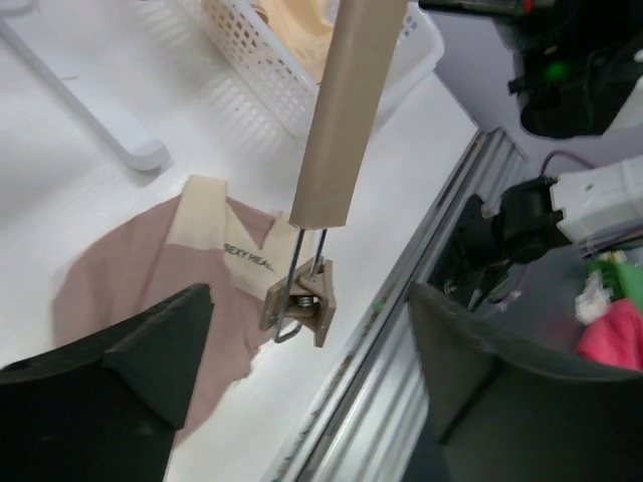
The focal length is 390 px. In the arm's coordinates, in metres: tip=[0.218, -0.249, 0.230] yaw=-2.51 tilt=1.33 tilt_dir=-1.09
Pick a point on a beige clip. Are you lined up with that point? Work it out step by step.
Beige clip: pixel (311, 298)
Going straight down, the gripper lands at: (274, 307)
Gap right in the picture ≈ 0.015 m
Gap up in the picture ≈ 0.005 m
Picture right, in the arm's axes = (cos(yaw), sin(yaw)) = (cos(-2.51), sin(-2.51)) = (-0.807, -0.590)
Picture up, in the arm's axes = (-sin(yaw), cos(yaw)) = (0.590, -0.807)
Move = gap right × picture right + gap up × picture up = 0.015 × (-0.807, -0.590) + 0.005 × (0.590, -0.807) = (-0.009, -0.013) m
New position = tip + move = (0.218, -0.249) + (-0.009, -0.013) = (0.209, -0.262) m
Distance to move = √((-0.009)² + (-0.013)²) = 0.016 m
Lined up (within 0.02 m)? 0.016 < 0.02, so yes
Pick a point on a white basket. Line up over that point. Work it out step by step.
White basket: pixel (279, 80)
Going straight down, the gripper lands at: (274, 307)
Gap right in the picture ≈ 0.045 m
Gap up in the picture ≈ 0.257 m
Picture right, in the arm's axes = (cos(yaw), sin(yaw)) = (cos(-2.51), sin(-2.51)) = (-0.807, -0.590)
Picture up, in the arm's axes = (-sin(yaw), cos(yaw)) = (0.590, -0.807)
Move = gap right × picture right + gap up × picture up = 0.045 × (-0.807, -0.590) + 0.257 × (0.590, -0.807) = (0.115, -0.234) m
New position = tip + move = (0.218, -0.249) + (0.115, -0.234) = (0.333, -0.483) m
Distance to move = √(0.115² + (-0.234)²) = 0.261 m
Lined up before moving (within 0.02 m)? 0.261 ≥ 0.02, so no
